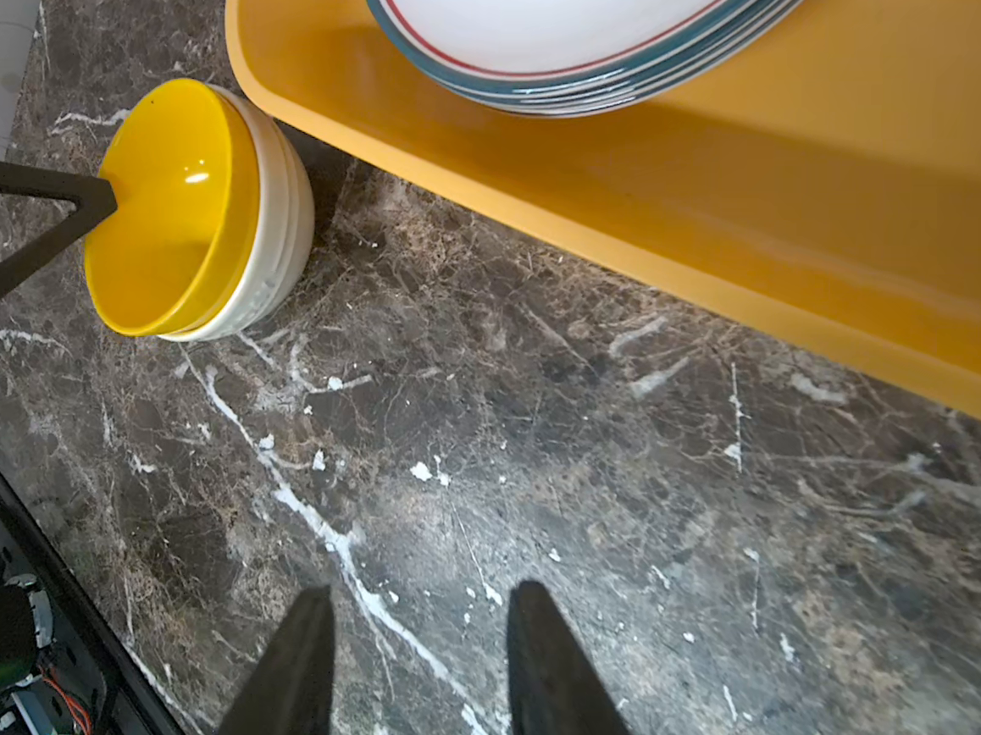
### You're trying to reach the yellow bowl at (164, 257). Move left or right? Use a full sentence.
The yellow bowl at (164, 257) is positioned to the gripper's left.

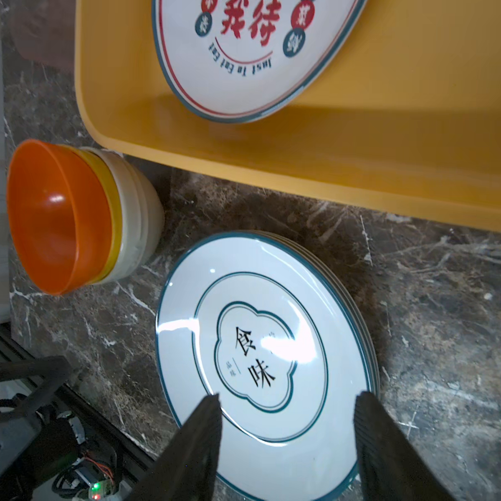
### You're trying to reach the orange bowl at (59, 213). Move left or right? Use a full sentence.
The orange bowl at (59, 213) is positioned to the gripper's left.

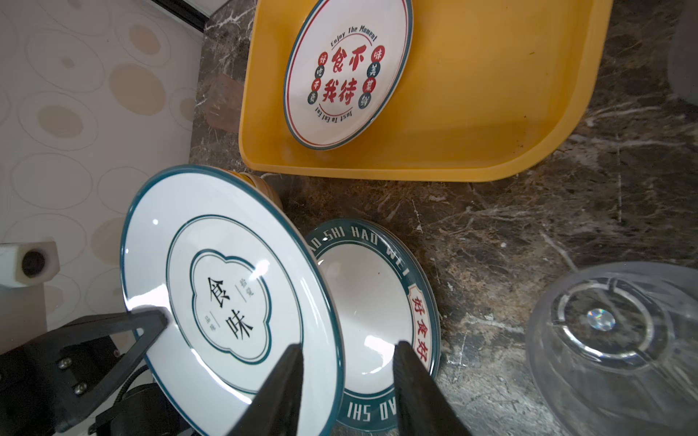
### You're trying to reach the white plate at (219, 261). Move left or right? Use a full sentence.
The white plate at (219, 261) is positioned to the gripper's left.

